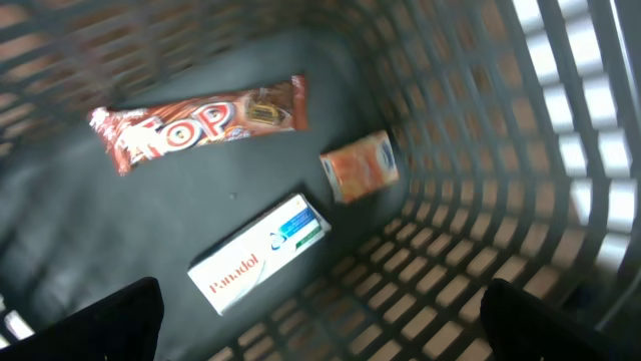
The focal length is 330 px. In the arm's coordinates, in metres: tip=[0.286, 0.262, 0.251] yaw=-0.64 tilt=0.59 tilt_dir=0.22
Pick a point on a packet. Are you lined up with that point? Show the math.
Packet: pixel (143, 133)
Spot straight below the gripper: (223, 210)
Error right in the picture ≈ -0.065 m
Error up in the picture ≈ 0.067 m
Picture right, in the arm's axes = (cos(yaw), sin(yaw)) = (cos(-0.64), sin(-0.64)) = (0.802, -0.597)
Picture up, in the arm's axes = (-sin(yaw), cos(yaw)) = (0.597, 0.802)
Move = error right × picture right + error up × picture up = -0.065 × (0.802, -0.597) + 0.067 × (0.597, 0.802) = (-0.012, 0.093) m
Target = tip + move = (0.286, 0.262) + (-0.012, 0.093) = (0.274, 0.355) m
Length of the move = √((-0.012)² + 0.093²) = 0.094 m
Lined up (within 0.02 m)? 0.094 ≥ 0.02, so no
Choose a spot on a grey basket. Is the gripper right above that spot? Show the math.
Grey basket: pixel (493, 79)
Spot straight below the gripper: (223, 210)
Error right in the picture ≈ 0.173 m
Error up in the picture ≈ 0.105 m
Picture right, in the arm's axes = (cos(yaw), sin(yaw)) = (cos(-0.64), sin(-0.64)) = (0.802, -0.597)
Picture up, in the arm's axes = (-sin(yaw), cos(yaw)) = (0.597, 0.802)
Move = error right × picture right + error up × picture up = 0.173 × (0.802, -0.597) + 0.105 × (0.597, 0.802) = (0.201, -0.019) m
Target = tip + move = (0.286, 0.262) + (0.201, -0.019) = (0.487, 0.243) m
Length of the move = √(0.201² + (-0.019)²) = 0.202 m
Lined up (within 0.02 m)? 0.202 ≥ 0.02, so no
